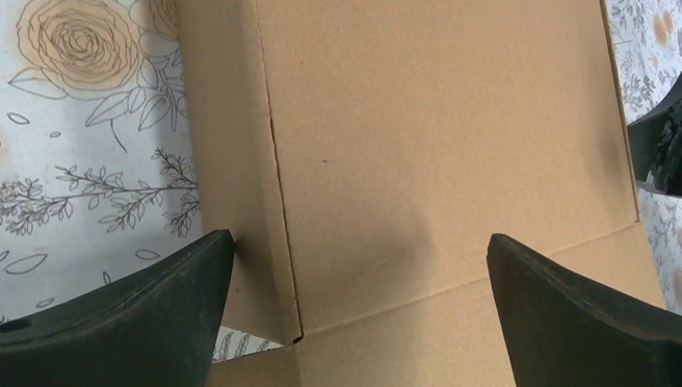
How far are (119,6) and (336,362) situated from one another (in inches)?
6.07

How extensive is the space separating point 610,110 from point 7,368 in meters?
0.307

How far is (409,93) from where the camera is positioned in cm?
17.0

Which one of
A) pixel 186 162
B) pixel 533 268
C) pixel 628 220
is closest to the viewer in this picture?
pixel 533 268

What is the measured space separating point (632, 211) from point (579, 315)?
0.228 metres

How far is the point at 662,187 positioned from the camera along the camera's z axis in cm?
31.7

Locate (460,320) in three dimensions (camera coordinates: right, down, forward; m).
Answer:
(0.045, 0.048, 0.166)

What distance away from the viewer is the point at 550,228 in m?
0.210

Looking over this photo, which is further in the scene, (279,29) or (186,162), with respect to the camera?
(186,162)

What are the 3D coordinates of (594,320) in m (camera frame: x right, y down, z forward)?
(0.046, 0.023, 0.079)

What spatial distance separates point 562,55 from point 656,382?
0.738ft

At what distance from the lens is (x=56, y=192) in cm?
15.8

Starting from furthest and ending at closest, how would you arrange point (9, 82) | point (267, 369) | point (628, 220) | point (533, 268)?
point (628, 220) → point (9, 82) → point (267, 369) → point (533, 268)

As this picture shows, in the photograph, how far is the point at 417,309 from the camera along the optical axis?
15.6 cm

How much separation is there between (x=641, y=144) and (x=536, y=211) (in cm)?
17.2

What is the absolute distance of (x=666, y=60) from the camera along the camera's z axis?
0.516 metres

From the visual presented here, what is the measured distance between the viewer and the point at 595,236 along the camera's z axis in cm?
23.4

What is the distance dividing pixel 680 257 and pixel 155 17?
0.550m

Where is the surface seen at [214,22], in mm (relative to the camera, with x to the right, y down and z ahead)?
(-43, -59, 155)

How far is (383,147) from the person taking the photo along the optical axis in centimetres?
15.9

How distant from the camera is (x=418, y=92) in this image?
17.3cm

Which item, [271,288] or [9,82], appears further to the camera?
[9,82]

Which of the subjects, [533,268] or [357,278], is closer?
[533,268]
